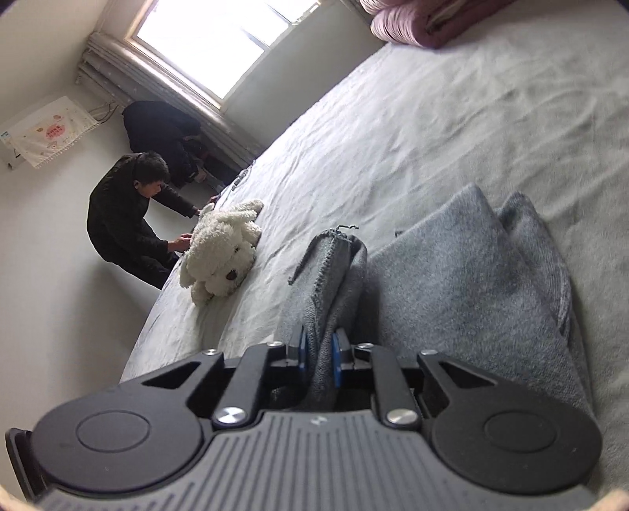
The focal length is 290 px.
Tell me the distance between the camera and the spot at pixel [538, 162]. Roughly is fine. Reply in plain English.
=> The spot at pixel [538, 162] sits 17 centimetres from the camera.
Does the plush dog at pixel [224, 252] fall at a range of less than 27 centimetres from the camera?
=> no
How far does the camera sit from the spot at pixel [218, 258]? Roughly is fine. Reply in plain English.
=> The scene depth at the spot at pixel [218, 258] is 54 centimetres.
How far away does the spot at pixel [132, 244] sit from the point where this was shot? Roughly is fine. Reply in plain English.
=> From the viewpoint of this photo, the spot at pixel [132, 244] is 144 centimetres away.
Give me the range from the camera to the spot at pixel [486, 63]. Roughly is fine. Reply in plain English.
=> From where the picture was taken, the spot at pixel [486, 63] is about 30 centimetres away.
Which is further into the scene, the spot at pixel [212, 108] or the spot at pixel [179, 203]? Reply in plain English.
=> From the camera's viewpoint, the farther of the spot at pixel [212, 108] and the spot at pixel [179, 203] is the spot at pixel [212, 108].
